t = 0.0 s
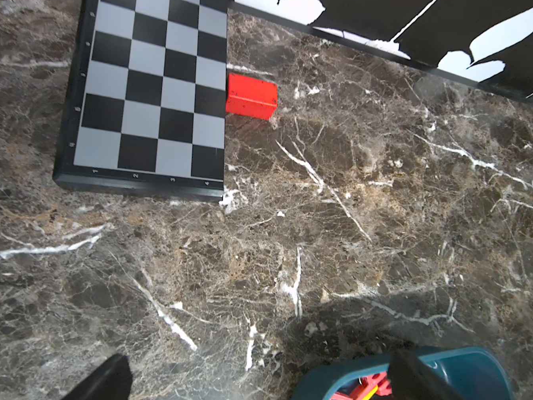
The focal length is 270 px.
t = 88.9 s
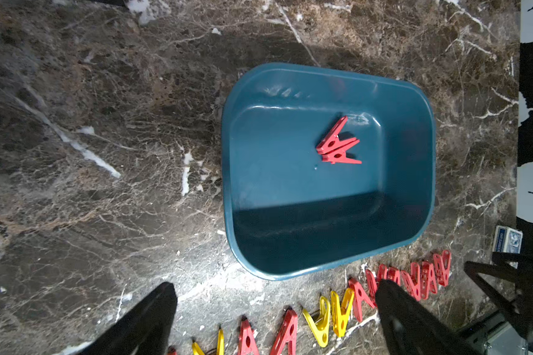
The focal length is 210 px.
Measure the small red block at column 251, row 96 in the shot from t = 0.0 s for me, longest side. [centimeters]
~5.7 centimetres
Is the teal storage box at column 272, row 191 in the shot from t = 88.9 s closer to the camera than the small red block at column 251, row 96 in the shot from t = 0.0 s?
Yes
